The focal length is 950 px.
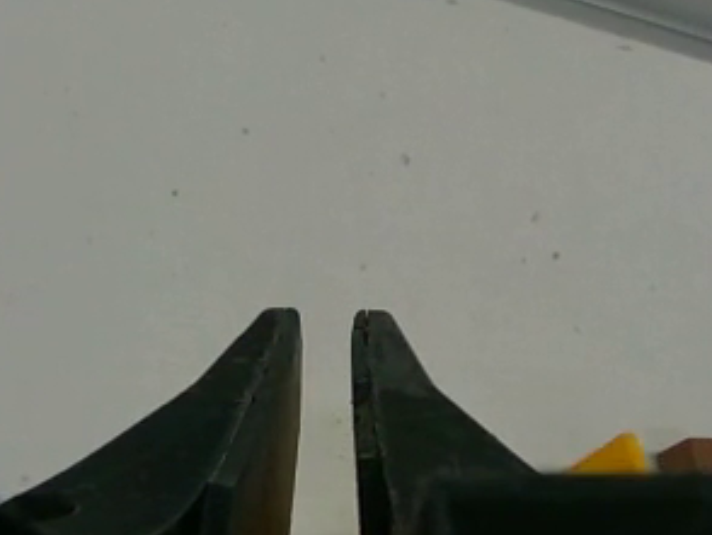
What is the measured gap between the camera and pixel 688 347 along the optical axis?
55.4 cm

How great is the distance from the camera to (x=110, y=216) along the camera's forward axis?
18.23 inches

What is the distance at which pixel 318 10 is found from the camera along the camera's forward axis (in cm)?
58.2

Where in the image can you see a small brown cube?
(698, 456)

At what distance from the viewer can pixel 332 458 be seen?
444mm

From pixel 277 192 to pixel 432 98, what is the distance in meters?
0.132

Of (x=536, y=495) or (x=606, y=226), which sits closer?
(x=536, y=495)

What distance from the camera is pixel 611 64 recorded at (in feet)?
2.154

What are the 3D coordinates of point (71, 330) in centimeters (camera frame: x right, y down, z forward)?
(-12.8, 2.8, 42.9)

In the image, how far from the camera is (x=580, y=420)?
0.503 metres

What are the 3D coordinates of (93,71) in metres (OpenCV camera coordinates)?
(-0.140, -0.105, 0.501)

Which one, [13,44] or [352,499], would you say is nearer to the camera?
[352,499]

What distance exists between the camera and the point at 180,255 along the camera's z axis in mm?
466

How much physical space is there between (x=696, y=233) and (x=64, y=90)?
39.3 centimetres

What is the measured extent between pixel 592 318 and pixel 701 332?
0.249 ft

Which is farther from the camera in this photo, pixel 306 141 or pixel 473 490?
pixel 306 141

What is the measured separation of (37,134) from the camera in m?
0.471

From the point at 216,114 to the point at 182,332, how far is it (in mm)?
133
